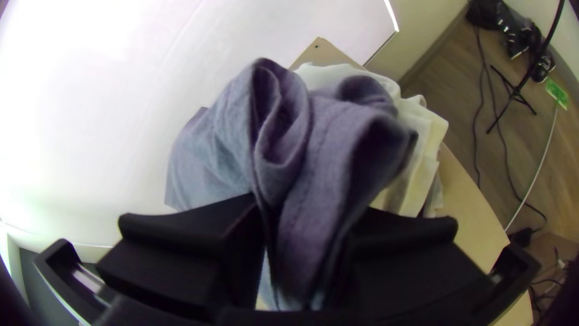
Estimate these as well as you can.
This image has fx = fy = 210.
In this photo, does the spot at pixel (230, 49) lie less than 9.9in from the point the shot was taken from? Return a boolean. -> False
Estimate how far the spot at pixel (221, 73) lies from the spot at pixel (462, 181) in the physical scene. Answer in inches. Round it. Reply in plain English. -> As the crow flies, the spot at pixel (462, 181) to the spot at pixel (221, 73) is 22in.
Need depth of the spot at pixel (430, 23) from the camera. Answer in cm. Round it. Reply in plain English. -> In this image, the depth of the spot at pixel (430, 23) is roughly 76cm.
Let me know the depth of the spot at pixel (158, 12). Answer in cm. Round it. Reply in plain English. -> The distance from the camera to the spot at pixel (158, 12) is 30cm.
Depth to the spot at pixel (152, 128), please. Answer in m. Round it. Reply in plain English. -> In camera coordinates, the spot at pixel (152, 128) has a depth of 0.49m.
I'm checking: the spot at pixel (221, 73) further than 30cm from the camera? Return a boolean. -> True
